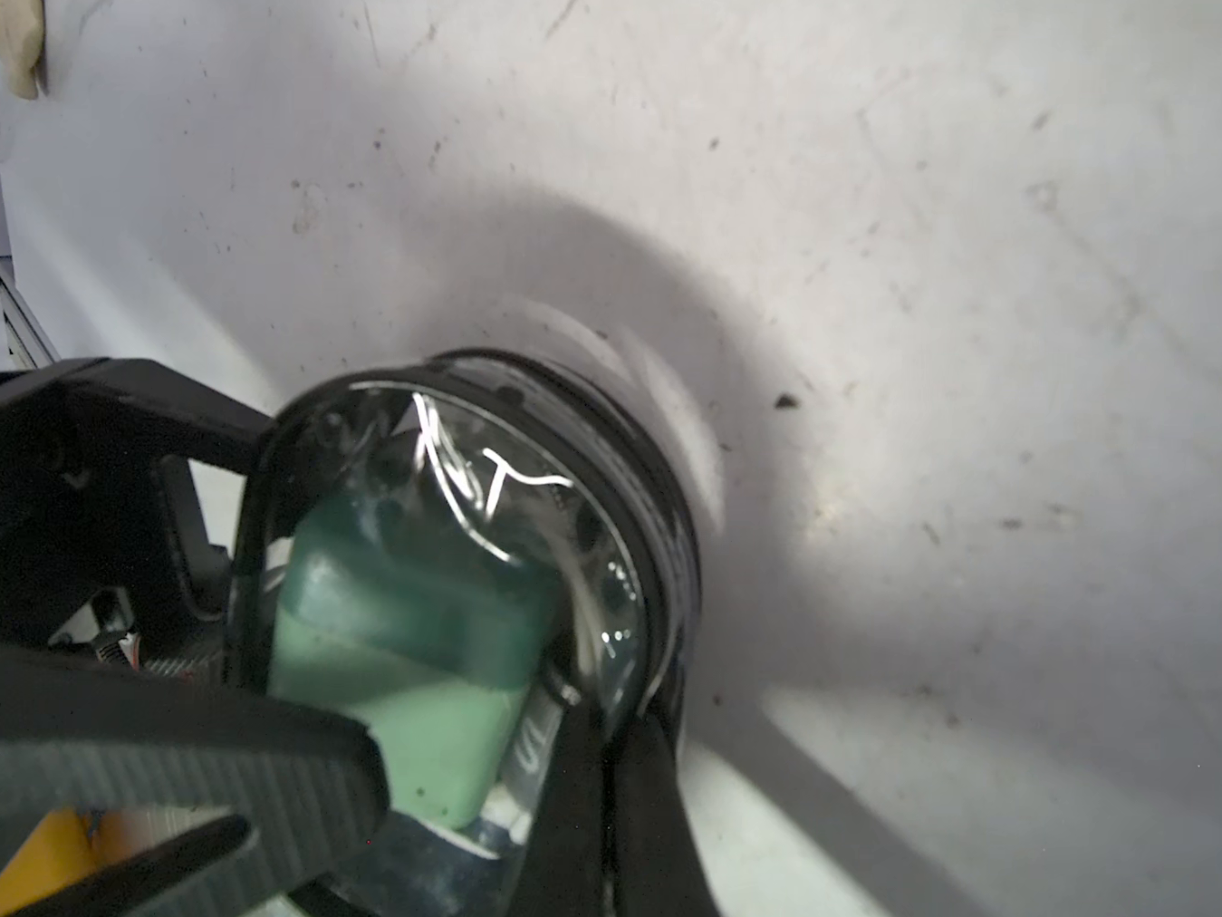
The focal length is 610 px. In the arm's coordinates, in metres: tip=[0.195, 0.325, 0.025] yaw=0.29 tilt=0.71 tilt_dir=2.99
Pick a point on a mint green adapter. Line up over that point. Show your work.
Mint green adapter: pixel (401, 641)
Where the gripper would land: (659, 687)
Error right in the image ≈ -0.022 m
Error up in the image ≈ 0.017 m
Image right, in the arm's axes = (cos(yaw), sin(yaw)) = (cos(0.29), sin(0.29)) = (0.958, 0.286)
Image up, in the arm's axes = (-sin(yaw), cos(yaw)) = (-0.286, 0.958)
Move = error right * image right + error up * image up = -0.022 * (0.958, 0.286) + 0.017 * (-0.286, 0.958) = (-0.026, 0.010) m
New position = tip + move = (0.195, 0.325) + (-0.026, 0.010) = (0.169, 0.335) m
Distance to move = sqrt((-0.026)^2 + 0.010^2) = 0.028 m
Already lined up (within 0.02 m)? 0.028 >= 0.02, so no
